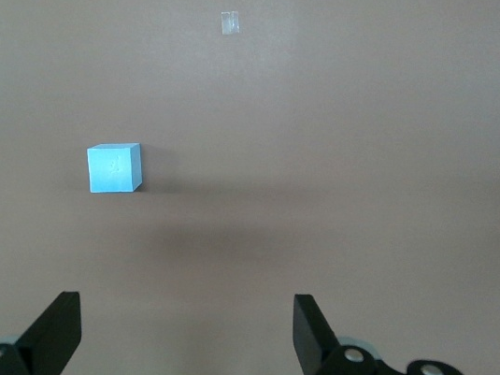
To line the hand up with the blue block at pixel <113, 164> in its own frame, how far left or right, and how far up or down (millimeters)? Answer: Left by 123 millimeters, up by 33 millimeters
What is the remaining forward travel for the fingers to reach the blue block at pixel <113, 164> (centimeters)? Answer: Approx. 33.0 centimeters
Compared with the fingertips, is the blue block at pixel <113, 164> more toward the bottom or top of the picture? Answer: Top
